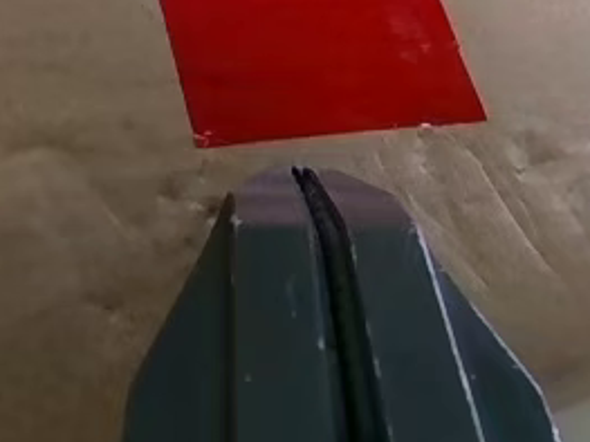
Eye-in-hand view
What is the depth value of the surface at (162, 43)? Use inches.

4.4 inches

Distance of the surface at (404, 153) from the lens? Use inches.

4.7 inches

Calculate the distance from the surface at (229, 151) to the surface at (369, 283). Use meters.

0.043 meters

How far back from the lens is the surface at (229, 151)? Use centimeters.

10.9 centimeters

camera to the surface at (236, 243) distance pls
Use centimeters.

7.6 centimeters

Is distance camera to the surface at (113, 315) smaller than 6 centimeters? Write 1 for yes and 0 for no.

0

